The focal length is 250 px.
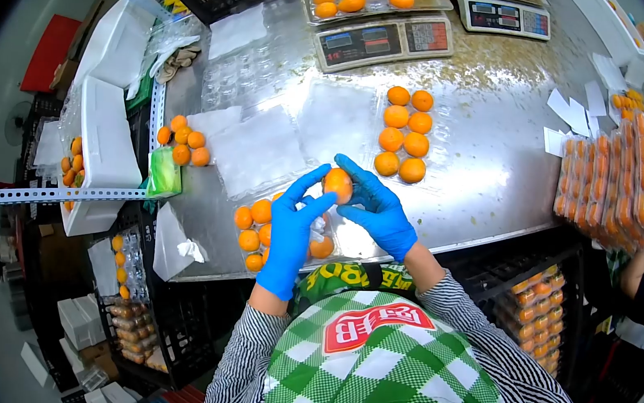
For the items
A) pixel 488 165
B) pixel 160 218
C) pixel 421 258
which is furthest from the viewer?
pixel 160 218

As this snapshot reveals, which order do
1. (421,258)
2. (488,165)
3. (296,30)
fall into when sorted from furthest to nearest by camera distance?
1. (296,30)
2. (488,165)
3. (421,258)

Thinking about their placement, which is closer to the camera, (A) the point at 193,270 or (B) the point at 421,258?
(B) the point at 421,258

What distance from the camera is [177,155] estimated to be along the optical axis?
1.947 feet

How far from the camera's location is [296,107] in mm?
573

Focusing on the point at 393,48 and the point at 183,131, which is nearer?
the point at 393,48

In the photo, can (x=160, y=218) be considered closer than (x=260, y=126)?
No

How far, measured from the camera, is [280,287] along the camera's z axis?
30.1 cm

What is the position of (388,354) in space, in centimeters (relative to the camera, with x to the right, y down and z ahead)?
(4.9, 11.4, 15.8)

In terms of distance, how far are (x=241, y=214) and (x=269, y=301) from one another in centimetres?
28.0

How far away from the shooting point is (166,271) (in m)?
0.635

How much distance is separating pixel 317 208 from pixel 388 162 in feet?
0.752

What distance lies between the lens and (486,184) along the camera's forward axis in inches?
18.75

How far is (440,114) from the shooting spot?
19.63 inches

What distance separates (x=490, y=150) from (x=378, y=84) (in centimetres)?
30.1

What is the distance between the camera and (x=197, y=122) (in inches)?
24.78

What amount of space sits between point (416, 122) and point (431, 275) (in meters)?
0.314

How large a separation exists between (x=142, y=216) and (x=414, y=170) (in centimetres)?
73.7

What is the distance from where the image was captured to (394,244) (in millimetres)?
322

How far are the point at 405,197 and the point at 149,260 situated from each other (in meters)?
0.715

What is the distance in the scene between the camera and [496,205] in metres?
0.470

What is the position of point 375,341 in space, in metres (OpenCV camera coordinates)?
(0.044, 0.115, 0.180)

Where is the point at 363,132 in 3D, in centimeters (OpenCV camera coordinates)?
(9.0, -15.0, 52.6)
